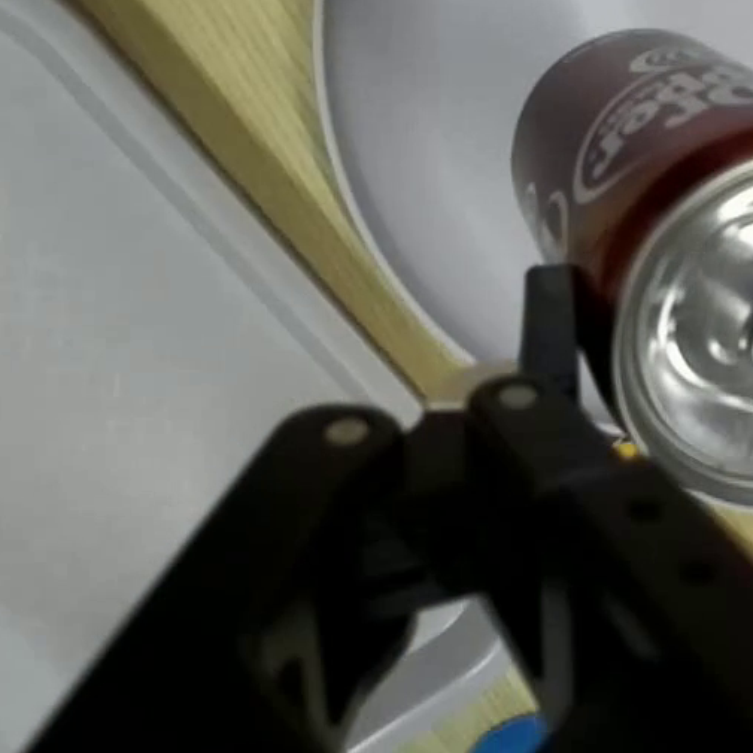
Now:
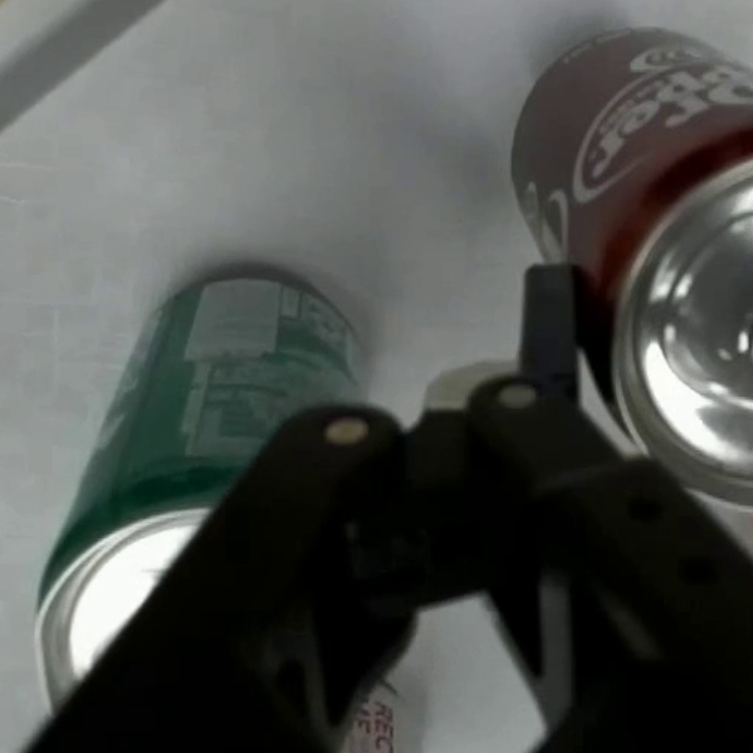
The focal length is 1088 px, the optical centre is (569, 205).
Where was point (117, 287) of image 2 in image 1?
out of view
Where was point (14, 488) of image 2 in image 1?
out of view
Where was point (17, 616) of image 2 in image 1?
out of view
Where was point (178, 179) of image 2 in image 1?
out of view
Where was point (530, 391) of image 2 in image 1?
on the gripper
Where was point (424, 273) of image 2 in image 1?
out of view
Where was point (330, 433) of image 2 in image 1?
on the gripper
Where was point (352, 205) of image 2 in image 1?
out of view
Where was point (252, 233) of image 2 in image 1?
out of view
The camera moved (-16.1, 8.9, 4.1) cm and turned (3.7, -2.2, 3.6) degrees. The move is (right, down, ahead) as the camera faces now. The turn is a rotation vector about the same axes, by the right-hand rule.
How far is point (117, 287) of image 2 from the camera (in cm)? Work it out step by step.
In image 1: out of view, so can't triangulate
Depth by eye ≈ 26.3 cm
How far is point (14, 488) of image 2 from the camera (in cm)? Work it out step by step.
In image 1: out of view, so can't triangulate
Depth by eye ≈ 27.4 cm
